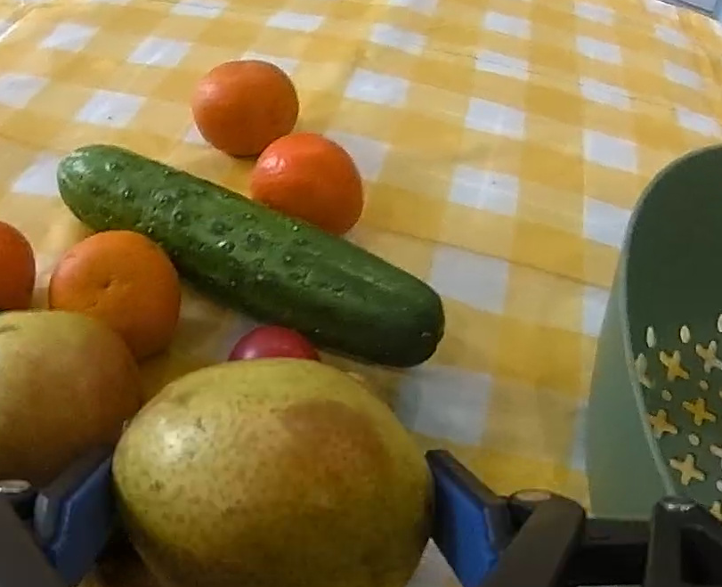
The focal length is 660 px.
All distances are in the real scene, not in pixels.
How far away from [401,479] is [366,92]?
10.07 inches

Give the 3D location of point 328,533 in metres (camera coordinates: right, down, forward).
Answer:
(-0.004, 0.037, 0.098)

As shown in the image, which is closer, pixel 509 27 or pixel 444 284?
pixel 444 284

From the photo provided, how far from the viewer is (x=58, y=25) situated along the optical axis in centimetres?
35.6

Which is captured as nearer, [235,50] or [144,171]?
[144,171]

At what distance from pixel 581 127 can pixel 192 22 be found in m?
0.227

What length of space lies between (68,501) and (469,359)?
16.3 cm

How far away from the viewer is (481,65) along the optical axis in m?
0.355

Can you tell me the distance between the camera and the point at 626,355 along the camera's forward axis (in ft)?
0.456

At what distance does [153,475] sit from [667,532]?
8.0cm

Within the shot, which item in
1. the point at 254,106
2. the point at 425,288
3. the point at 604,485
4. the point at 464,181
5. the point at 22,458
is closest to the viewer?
the point at 22,458

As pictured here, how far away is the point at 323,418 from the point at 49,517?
1.82 inches

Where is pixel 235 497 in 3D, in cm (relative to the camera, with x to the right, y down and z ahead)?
(-1.9, 3.1, 9.7)

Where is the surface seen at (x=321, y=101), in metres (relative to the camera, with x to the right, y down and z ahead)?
(-0.018, -0.094, 0.319)

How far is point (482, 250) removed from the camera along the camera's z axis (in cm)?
26.6

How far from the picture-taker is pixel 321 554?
0.321 ft

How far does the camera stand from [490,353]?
23.6 cm

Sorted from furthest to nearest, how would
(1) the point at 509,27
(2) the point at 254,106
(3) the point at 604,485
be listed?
(1) the point at 509,27
(2) the point at 254,106
(3) the point at 604,485

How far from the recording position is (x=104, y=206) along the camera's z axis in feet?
0.737

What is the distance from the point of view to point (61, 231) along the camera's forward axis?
251 mm

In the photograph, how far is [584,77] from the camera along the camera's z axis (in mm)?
361

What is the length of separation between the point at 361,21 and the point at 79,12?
0.176m

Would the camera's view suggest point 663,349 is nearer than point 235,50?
Yes
